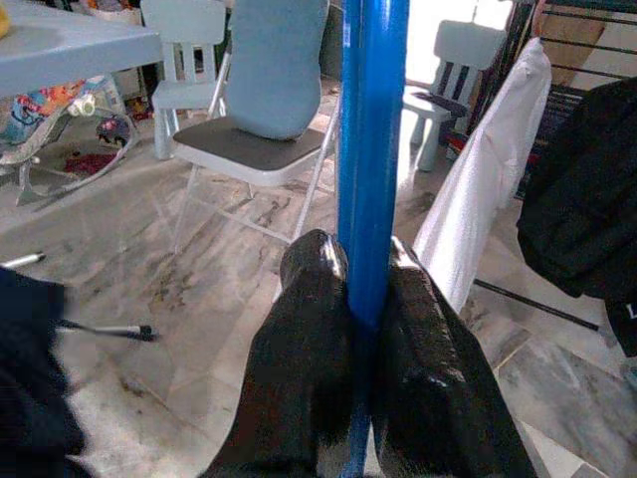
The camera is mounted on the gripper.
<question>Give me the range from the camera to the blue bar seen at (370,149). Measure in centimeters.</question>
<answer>The blue bar seen at (370,149) sits about 6.2cm away.</answer>
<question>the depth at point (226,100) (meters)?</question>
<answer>Approximately 1.102m.</answer>
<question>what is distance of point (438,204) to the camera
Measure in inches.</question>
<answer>About 25.7in.</answer>
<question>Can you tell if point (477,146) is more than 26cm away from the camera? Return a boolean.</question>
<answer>true</answer>
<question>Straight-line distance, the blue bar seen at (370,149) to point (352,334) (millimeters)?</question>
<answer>Straight line: 31mm.</answer>
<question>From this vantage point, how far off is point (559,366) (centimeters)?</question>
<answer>Estimated at 105.3cm.</answer>
